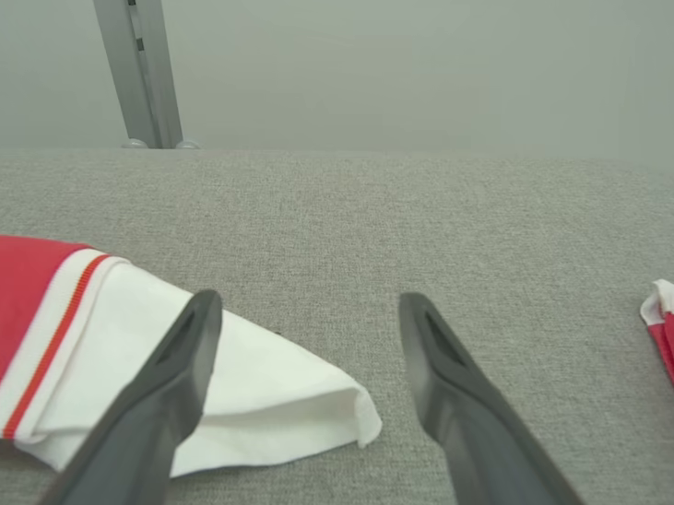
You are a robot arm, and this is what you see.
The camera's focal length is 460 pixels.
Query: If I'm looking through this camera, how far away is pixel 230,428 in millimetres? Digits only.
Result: 146
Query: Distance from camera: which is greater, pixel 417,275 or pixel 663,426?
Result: pixel 417,275
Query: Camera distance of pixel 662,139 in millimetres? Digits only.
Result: 671
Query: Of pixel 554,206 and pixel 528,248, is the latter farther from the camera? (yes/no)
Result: no
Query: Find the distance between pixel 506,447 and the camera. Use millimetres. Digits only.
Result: 72
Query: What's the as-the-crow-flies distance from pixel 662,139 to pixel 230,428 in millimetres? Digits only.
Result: 746
